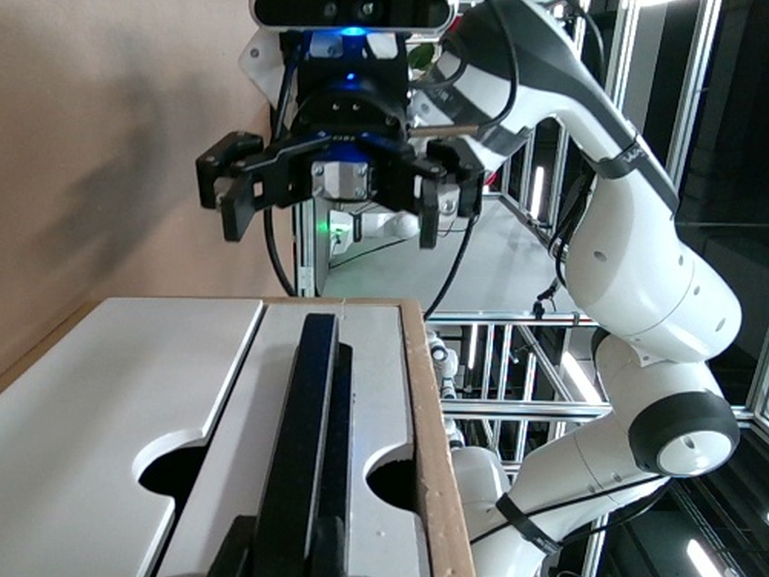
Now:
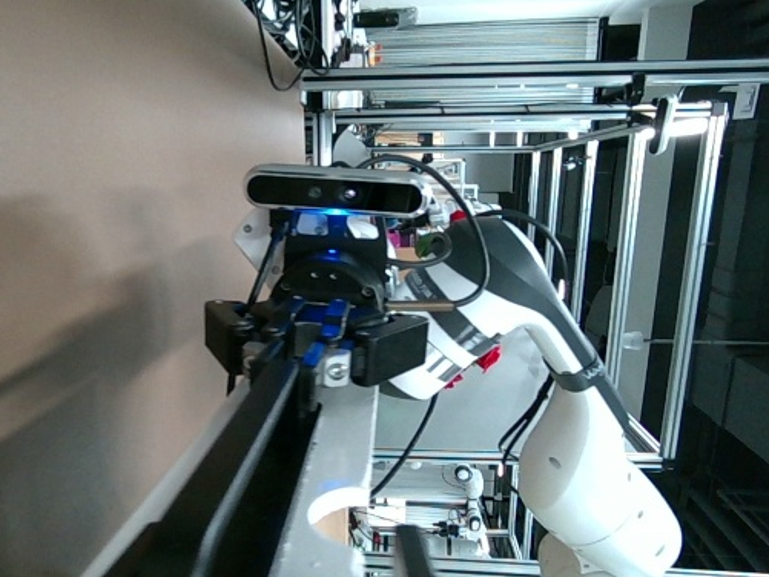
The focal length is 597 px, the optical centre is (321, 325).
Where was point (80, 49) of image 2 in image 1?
out of view
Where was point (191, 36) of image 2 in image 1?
out of view
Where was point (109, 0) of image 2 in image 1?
out of view
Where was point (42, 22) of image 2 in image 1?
out of view
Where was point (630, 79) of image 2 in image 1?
out of view
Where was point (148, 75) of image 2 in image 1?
out of view
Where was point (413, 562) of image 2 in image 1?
on the gripper
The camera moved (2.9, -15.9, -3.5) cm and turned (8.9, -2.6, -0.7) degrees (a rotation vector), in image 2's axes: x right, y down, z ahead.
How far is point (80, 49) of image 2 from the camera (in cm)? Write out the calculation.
Same point in image 1: out of view, so can't triangulate
Estimated depth: about 38.3 cm
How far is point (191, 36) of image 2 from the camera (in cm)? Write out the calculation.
Same point in image 1: out of view, so can't triangulate
Estimated depth: about 58.7 cm
